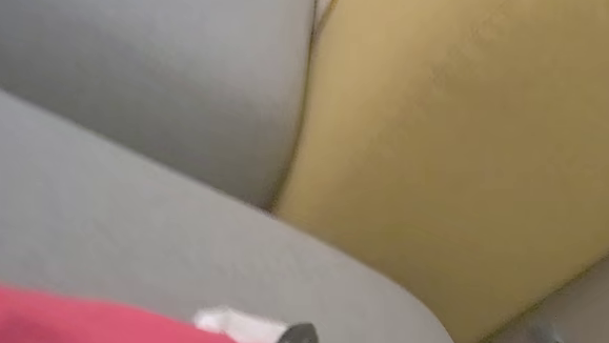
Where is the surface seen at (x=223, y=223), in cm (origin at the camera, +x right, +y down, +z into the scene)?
(-5.4, 3.6, 37.2)

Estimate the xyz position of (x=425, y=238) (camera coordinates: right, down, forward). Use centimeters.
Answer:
(11.6, 6.2, 49.9)

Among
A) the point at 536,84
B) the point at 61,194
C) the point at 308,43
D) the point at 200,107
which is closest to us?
the point at 61,194

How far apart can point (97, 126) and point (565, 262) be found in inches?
18.03

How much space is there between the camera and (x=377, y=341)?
1.160ft

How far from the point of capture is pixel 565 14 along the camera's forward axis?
0.377m

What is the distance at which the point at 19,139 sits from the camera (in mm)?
339

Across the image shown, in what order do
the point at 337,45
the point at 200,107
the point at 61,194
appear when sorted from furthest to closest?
1. the point at 337,45
2. the point at 200,107
3. the point at 61,194

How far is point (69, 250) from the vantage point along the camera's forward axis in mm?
287

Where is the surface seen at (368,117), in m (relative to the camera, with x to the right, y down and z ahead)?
(0.058, -0.047, 0.483)

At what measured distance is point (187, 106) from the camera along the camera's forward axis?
1.706ft

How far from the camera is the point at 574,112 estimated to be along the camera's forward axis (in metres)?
0.406

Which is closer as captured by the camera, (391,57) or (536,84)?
(536,84)

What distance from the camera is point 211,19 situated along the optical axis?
59.1 centimetres

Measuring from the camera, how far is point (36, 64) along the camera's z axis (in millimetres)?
484

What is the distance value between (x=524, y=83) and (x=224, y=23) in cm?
32.3

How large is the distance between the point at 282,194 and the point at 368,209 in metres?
0.124

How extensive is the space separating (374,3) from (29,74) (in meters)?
0.324

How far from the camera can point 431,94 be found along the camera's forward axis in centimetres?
43.0

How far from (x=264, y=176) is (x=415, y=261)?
179 millimetres

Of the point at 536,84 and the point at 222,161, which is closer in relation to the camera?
the point at 536,84

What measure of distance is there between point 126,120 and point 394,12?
25.8 cm

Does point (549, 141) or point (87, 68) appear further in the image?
point (87, 68)
